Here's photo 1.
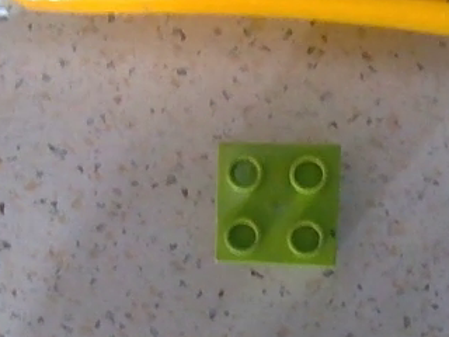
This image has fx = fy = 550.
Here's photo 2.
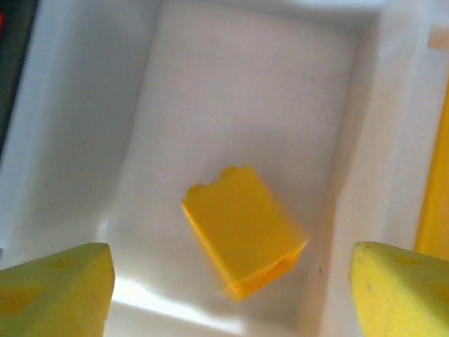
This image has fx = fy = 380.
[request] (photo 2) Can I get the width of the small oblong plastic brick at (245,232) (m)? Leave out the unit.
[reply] 0.034
